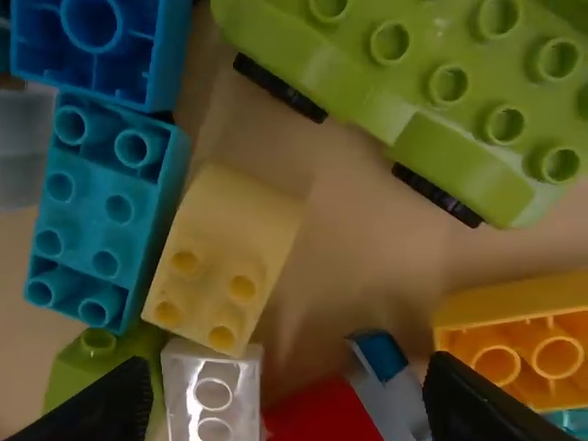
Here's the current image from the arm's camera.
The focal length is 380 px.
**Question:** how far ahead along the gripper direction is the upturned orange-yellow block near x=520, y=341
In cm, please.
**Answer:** Roughly 1.5 cm.

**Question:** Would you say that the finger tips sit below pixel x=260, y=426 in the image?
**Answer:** No.

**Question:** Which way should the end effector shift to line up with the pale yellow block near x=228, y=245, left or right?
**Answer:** Left, no doubt.

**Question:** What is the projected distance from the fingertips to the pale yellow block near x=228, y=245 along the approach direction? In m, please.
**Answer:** Close to 0.024 m.

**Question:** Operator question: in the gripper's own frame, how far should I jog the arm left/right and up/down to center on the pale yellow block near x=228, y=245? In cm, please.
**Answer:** It's 1.6 cm to the left and 2.4 cm up in the gripper's frame.

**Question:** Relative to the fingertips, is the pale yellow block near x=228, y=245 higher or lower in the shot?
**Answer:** In the shot, the pale yellow block near x=228, y=245 appears higher than the fingertips.

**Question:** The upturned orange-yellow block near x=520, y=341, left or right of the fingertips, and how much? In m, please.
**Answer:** Looks like 0.068 m to the right.

